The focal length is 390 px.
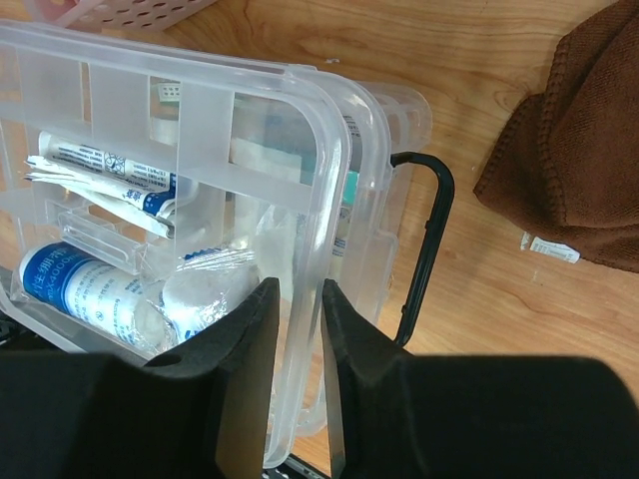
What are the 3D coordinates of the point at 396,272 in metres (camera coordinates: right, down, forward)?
(0.056, 0.025, 0.272)

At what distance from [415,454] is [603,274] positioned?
0.794ft

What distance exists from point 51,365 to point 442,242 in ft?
0.793

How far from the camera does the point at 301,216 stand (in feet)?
0.473

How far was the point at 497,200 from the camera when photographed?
0.711 ft

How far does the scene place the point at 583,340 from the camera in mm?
234

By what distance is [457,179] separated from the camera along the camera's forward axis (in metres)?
0.235

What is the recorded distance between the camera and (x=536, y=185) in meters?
0.204

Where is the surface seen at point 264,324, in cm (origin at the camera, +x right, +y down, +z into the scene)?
(-1.6, 2.6, 11.5)

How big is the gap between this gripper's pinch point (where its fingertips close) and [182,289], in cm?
4.7

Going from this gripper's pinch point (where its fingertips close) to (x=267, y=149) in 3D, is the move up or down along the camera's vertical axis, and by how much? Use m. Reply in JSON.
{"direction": "up", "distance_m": 0.052}

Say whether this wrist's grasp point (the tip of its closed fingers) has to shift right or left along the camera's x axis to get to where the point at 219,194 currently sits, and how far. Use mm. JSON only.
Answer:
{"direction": "left", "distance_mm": 32}

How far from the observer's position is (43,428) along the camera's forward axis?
0.100 ft

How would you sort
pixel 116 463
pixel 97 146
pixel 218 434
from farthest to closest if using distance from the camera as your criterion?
pixel 97 146
pixel 218 434
pixel 116 463

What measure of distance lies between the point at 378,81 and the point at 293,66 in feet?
0.403

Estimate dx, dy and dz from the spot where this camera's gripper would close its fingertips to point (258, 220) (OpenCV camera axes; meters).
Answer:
(-0.017, -0.026, 0.007)

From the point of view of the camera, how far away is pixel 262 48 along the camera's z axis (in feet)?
0.851

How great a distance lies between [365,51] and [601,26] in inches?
4.58

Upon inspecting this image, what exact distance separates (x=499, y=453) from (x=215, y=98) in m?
0.138

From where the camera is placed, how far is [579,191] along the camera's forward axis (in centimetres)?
17.7

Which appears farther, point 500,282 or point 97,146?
point 500,282

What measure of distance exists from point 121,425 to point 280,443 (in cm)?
14.2

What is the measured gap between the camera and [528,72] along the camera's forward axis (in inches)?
7.95

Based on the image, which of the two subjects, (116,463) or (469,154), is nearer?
(116,463)

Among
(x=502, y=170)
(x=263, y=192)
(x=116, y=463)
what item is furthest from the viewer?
(x=502, y=170)

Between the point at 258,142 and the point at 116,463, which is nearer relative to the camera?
the point at 116,463

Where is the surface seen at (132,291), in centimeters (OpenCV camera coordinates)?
(-8.5, 2.5, 17.8)
